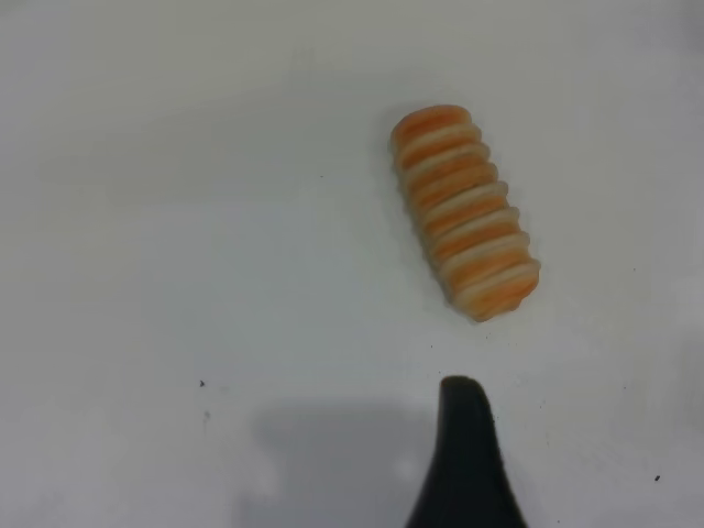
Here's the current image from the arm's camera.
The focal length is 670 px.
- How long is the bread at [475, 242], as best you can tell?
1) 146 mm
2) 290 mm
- 1
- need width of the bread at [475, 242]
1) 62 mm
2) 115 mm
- 1
